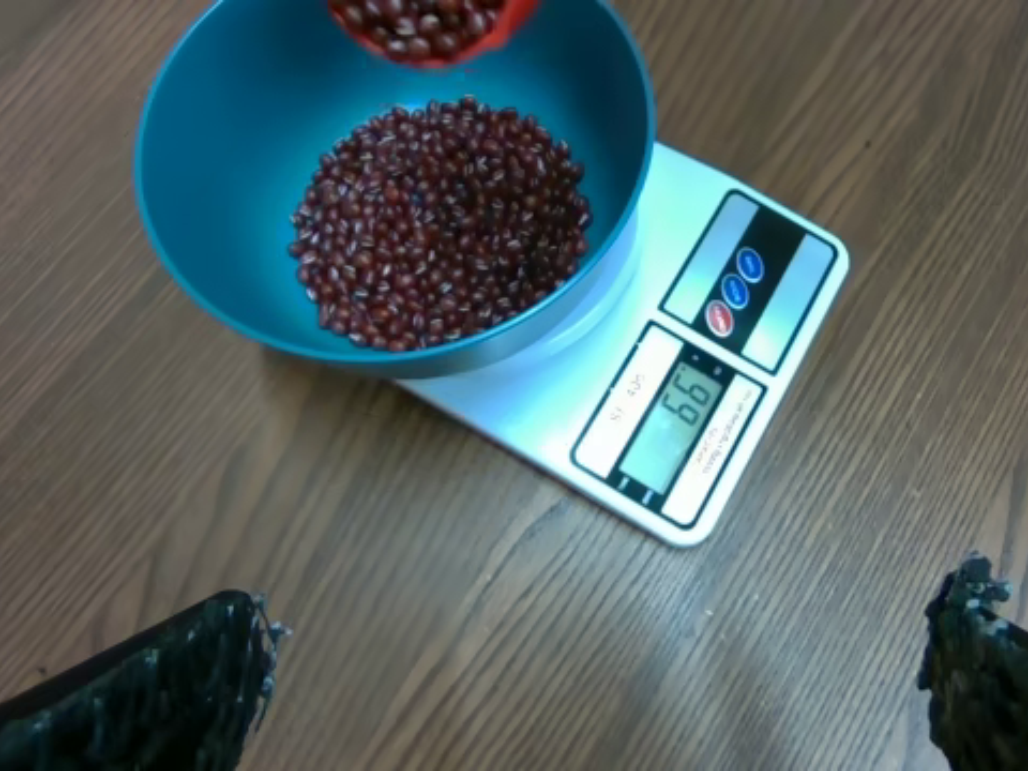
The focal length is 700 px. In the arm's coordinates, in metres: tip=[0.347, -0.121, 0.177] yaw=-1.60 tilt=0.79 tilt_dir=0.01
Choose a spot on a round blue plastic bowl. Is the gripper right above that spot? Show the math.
Round blue plastic bowl: pixel (270, 84)
Where the gripper would land: (618, 632)
Error right in the picture ≈ -0.133 m
Error up in the picture ≈ 0.196 m
Picture right, in the arm's axes = (cos(yaw), sin(yaw)) = (cos(-1.60), sin(-1.60)) = (-0.029, -1.000)
Picture up, in the arm's axes = (-sin(yaw), cos(yaw)) = (1.000, -0.029)
Move = error right × picture right + error up × picture up = -0.133 × (-0.029, -1.000) + 0.196 × (1.000, -0.029) = (0.200, 0.127) m
New position = tip + move = (0.347, -0.121) + (0.200, 0.127) = (0.547, 0.006) m
Length of the move = √(0.200² + 0.127²) = 0.237 m
Lined up (within 0.02 m)? 0.237 ≥ 0.02, so no
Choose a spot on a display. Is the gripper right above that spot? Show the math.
Display: pixel (690, 395)
Where the gripper would land: (618, 632)
Error right in the picture ≈ 0.028 m
Error up in the picture ≈ 0.090 m
Picture right, in the arm's axes = (cos(yaw), sin(yaw)) = (cos(-1.60), sin(-1.60)) = (-0.029, -1.000)
Picture up, in the arm's axes = (-sin(yaw), cos(yaw)) = (1.000, -0.029)
Move = error right × picture right + error up × picture up = 0.028 × (-0.029, -1.000) + 0.090 × (1.000, -0.029) = (0.089, -0.031) m
New position = tip + move = (0.347, -0.121) + (0.089, -0.031) = (0.436, -0.152) m
Length of the move = √(0.089² + (-0.031)²) = 0.094 m
Lined up (within 0.02 m)? 0.094 ≥ 0.02, so no
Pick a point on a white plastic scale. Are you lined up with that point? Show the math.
White plastic scale: pixel (632, 403)
Where the gripper would land: (618, 632)
Error right in the picture ≈ 0.005 m
Error up in the picture ≈ 0.086 m
Picture right, in the arm's axes = (cos(yaw), sin(yaw)) = (cos(-1.60), sin(-1.60)) = (-0.029, -1.000)
Picture up, in the arm's axes = (-sin(yaw), cos(yaw)) = (1.000, -0.029)
Move = error right × picture right + error up × picture up = 0.005 × (-0.029, -1.000) + 0.086 × (1.000, -0.029) = (0.086, -0.007) m
New position = tip + move = (0.347, -0.121) + (0.086, -0.007) = (0.433, -0.128) m
Length of the move = √(0.086² + (-0.007)²) = 0.086 m
Lined up (within 0.02 m)? 0.086 ≥ 0.02, so no
